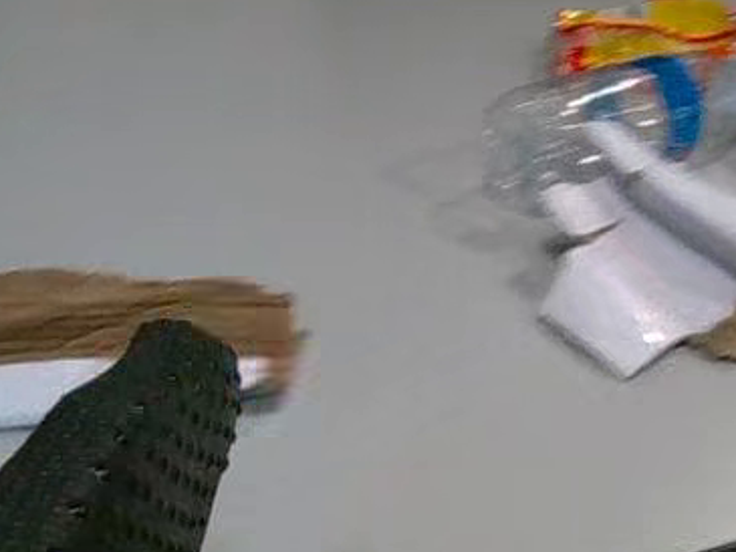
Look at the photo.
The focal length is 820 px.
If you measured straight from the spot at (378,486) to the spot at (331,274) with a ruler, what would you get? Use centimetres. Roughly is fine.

10 cm.

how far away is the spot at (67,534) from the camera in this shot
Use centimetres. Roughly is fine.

6 cm.

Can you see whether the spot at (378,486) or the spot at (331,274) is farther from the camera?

The spot at (331,274).

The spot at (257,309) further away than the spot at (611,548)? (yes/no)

Yes.

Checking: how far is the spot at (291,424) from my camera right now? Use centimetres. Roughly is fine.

24 cm.

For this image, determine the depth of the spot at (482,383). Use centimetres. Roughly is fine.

25 cm.

